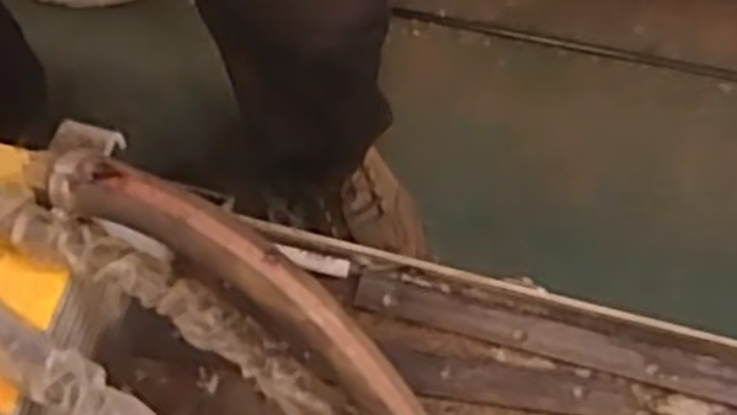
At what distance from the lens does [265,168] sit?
1153 millimetres

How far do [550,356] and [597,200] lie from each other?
459 millimetres

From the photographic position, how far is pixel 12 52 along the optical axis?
1101mm

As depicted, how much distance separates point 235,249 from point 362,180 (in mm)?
526

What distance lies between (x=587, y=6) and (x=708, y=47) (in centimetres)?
16.4

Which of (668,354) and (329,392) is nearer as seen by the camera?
(329,392)

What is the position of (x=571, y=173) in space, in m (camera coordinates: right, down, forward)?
(0.257, -0.044, 1.226)

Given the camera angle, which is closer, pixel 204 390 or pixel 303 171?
pixel 204 390

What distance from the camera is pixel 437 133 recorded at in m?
1.242

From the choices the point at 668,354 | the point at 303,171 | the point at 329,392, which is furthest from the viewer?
the point at 303,171

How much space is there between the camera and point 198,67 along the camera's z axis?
1268 mm

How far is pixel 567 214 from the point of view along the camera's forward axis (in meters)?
1.215

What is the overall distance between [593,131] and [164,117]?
54.4cm

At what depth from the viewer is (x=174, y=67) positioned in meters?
1.273

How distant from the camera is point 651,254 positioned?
119.6 cm

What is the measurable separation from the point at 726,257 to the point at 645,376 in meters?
0.460

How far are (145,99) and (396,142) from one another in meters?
0.325

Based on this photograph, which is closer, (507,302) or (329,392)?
(329,392)

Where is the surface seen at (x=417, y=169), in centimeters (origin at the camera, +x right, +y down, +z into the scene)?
(6.3, -4.9, 122.9)

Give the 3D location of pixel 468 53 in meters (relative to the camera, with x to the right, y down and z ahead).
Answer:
(0.130, -0.200, 1.260)

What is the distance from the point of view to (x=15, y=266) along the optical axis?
65.7 cm

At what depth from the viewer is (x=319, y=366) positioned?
68.8 centimetres

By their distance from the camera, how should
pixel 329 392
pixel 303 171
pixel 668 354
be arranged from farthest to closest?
1. pixel 303 171
2. pixel 668 354
3. pixel 329 392
